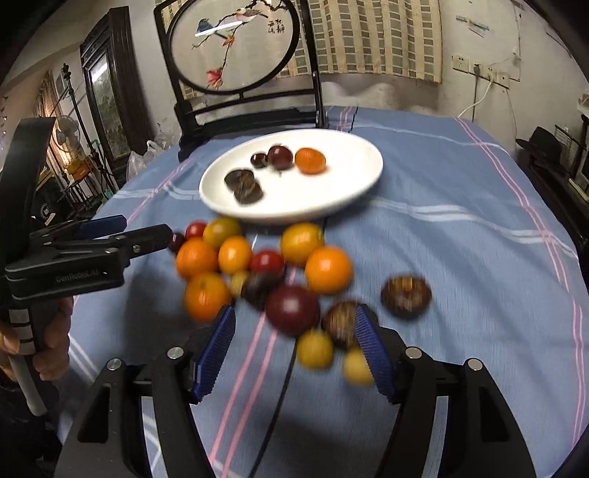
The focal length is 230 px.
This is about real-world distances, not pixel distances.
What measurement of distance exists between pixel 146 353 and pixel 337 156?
0.361 meters

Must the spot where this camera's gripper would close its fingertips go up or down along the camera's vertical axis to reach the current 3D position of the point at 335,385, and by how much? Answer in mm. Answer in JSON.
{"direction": "down", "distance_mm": 56}

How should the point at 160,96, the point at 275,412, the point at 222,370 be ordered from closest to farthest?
1. the point at 275,412
2. the point at 222,370
3. the point at 160,96

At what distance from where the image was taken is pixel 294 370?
5.73 inches

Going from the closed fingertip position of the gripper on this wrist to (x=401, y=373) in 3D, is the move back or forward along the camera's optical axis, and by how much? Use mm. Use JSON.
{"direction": "back", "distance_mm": 69}

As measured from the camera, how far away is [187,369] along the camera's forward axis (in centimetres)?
6.4

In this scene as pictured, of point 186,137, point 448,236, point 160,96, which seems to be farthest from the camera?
point 160,96

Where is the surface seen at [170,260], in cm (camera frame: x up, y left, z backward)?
(-1.2, 14.8, -24.0)

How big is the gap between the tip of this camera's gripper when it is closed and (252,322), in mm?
65

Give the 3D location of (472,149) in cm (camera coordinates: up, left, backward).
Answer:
(21.2, -37.1, -33.1)

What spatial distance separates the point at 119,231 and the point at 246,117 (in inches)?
15.47

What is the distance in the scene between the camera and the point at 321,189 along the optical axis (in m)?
0.280

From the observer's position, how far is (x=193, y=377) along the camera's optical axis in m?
0.060

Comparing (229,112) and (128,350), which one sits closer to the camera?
(128,350)

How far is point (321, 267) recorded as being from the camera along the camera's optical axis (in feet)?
0.558

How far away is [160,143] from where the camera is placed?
4.218 feet

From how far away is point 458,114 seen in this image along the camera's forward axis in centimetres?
73.0

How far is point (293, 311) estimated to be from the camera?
5.65 inches

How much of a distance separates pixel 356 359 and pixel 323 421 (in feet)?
0.162

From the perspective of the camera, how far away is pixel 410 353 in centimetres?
6.6

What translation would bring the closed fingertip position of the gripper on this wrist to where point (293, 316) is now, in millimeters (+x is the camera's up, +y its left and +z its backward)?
(-6, 2, -14)

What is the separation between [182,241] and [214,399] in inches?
6.82

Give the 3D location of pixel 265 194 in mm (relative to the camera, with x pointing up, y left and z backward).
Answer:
(74, 39, -291)

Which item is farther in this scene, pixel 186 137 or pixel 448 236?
pixel 186 137

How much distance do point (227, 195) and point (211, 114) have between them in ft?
3.929

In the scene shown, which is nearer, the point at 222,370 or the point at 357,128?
the point at 222,370

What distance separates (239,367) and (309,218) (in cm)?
15.2
